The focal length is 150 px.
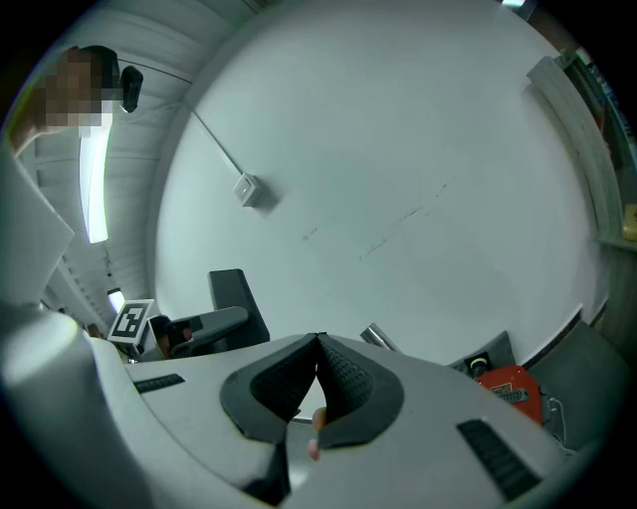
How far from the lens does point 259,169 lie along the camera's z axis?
1.548ft

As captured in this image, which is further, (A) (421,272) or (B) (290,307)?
(B) (290,307)

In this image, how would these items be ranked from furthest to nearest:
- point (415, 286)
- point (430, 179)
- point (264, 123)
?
point (264, 123), point (415, 286), point (430, 179)

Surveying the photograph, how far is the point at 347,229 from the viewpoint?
0.414 m

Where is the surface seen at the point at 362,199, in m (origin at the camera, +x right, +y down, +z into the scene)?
(0.120, -0.151, 0.383)

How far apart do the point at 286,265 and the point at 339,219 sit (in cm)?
24.3

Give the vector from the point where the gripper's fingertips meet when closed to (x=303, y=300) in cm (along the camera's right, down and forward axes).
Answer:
(-4.7, 10.9, 41.3)

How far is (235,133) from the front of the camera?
1.558 ft

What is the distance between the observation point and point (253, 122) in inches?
17.26

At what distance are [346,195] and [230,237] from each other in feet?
1.649

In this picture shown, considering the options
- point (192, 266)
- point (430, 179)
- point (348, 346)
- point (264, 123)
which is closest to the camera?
point (348, 346)

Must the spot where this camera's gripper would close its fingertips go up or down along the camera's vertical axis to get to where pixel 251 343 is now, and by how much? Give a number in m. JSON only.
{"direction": "down", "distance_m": 0.063}

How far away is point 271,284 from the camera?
558 millimetres

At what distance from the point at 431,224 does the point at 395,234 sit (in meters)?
0.099

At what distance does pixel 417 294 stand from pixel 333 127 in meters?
0.542

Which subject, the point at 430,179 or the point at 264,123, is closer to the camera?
the point at 430,179

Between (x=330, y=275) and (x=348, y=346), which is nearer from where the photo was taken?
(x=348, y=346)

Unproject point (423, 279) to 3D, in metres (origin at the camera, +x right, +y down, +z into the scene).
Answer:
(0.291, 0.068, 0.365)

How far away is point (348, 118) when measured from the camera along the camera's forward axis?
1.115 feet

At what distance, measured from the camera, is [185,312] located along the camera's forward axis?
103.8cm

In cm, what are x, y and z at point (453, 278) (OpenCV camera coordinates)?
(37.4, 6.6, 33.1)

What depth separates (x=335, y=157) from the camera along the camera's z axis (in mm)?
381

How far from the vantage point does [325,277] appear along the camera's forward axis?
1.541 feet

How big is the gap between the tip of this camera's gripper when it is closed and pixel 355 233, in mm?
342

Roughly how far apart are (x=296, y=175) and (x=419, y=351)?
0.710 m

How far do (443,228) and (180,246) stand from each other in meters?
1.345

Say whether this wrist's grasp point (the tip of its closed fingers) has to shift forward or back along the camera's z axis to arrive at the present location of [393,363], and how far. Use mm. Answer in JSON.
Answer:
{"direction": "back", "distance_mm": 42}
